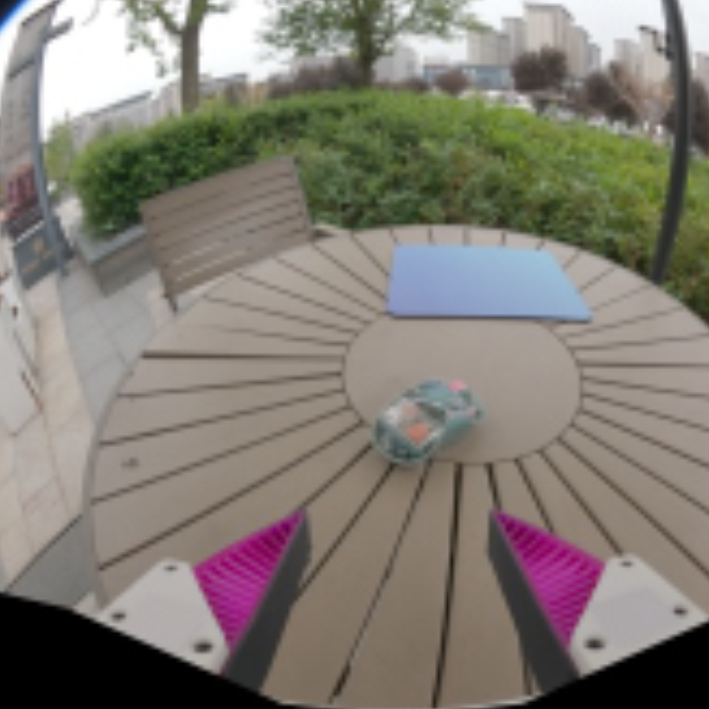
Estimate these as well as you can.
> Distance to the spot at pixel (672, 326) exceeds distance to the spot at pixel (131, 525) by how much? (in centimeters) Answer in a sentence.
Seen from the camera, the spot at pixel (672, 326) lies further off than the spot at pixel (131, 525) by about 13.1 centimeters.
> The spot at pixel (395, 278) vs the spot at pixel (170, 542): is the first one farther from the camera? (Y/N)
Y
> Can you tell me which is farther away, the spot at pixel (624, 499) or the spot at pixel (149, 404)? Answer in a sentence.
Depth comparison of the spot at pixel (624, 499) and the spot at pixel (149, 404): the farther is the spot at pixel (149, 404).
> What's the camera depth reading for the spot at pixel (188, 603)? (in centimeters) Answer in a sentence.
The camera's distance to the spot at pixel (188, 603) comes out to 7.9 centimeters.
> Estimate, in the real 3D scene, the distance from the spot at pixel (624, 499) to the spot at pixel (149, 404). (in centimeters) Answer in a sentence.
The vector from the spot at pixel (624, 499) to the spot at pixel (149, 404) has a length of 46.0 centimeters.
